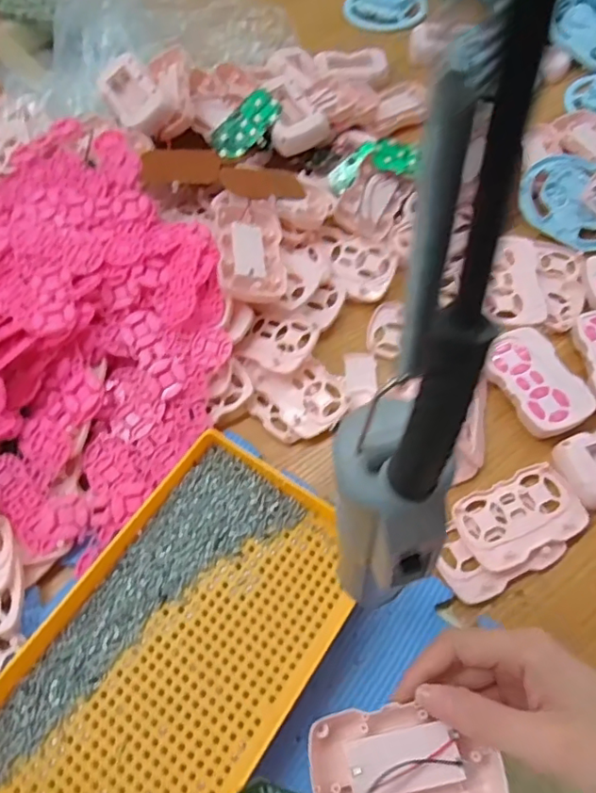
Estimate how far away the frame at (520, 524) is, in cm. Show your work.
Edges: (465, 544), (572, 491)
Physical size ≈ 8.4 cm
Size in pixels = √((572 - 465)² + (544 - 491)²) = 119 px
Focal length ≈ 550 px
Distance = focal length × physical size / size in pixels = 550 × 8.4 / 119 = 38.8 cm
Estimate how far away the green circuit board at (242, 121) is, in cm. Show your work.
Edges: (278, 100), (220, 158)
Physical size ≈ 7.9 cm
Size in pixels = √((278 - 220)² + (158 - 100)²) = 82 px
Distance = focal length × physical size / size in pixels = 550 × 7.9 / 82 = 53.0 cm
